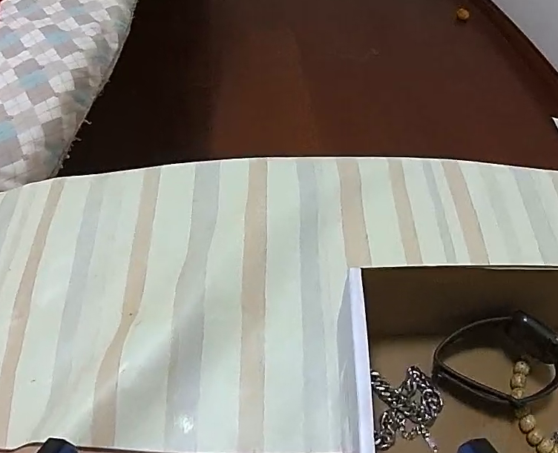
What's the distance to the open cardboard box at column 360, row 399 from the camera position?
15.9 cm
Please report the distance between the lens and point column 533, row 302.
21.6 cm
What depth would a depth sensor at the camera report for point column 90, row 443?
20.5 cm
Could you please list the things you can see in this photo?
I can see a striped surface, an open box holding a silver chain, a black watch-like band and a string of beads, plus a patterned fabric, a dark reddish-brown floor and a small round object on it.
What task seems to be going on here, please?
Possibly sorting or storing accessories.
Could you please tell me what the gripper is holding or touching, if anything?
The gripper does not appear to be holding anything.
